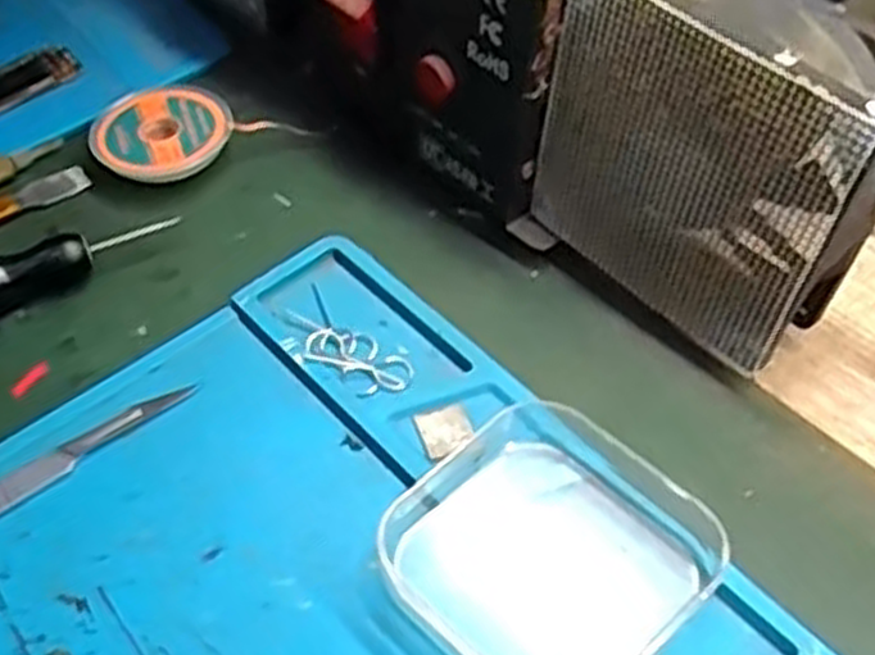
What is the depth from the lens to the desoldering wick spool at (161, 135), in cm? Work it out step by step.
Opposite edges: (88, 150), (234, 121)
Real span across the view ≈ 4.9 cm
Span in the image = √((234 − 88)² + (150 − 121)²) = 149 px
Focal length ≈ 1010 px
Distance = focal length × real span ÷ span in the image = 1010 × 4.9 ÷ 149 = 33.2 cm
